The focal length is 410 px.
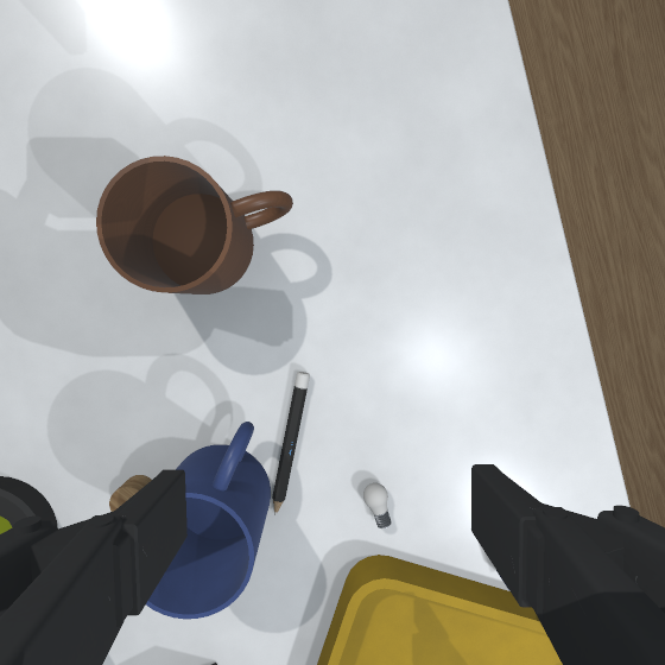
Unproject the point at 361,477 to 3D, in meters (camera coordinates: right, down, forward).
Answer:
(0.024, 0.118, 0.334)

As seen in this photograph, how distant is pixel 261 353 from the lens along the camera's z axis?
12.77 inches

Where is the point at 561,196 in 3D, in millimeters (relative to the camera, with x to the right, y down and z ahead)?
(562, -334, 1012)

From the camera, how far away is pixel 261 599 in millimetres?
340

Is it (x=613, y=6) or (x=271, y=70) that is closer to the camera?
(x=271, y=70)

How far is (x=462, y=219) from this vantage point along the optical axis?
1.051 feet

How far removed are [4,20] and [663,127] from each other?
129.2cm

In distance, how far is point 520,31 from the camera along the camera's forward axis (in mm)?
979

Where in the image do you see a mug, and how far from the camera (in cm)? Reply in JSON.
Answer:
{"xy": [214, 532], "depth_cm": 33.0}

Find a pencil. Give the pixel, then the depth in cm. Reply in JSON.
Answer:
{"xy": [290, 439], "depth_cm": 32.0}

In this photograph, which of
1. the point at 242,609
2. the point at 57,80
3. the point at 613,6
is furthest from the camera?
the point at 613,6

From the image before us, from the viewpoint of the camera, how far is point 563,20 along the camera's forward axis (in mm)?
980

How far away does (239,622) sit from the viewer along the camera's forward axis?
34.1 centimetres

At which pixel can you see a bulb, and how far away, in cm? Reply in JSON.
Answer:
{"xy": [378, 504], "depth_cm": 31.6}

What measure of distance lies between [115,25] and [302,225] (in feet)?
0.650

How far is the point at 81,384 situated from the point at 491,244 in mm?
339

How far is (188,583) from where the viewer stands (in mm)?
278

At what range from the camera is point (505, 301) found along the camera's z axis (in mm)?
326

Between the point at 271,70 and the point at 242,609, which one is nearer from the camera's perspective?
the point at 271,70

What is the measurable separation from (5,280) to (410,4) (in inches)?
14.59
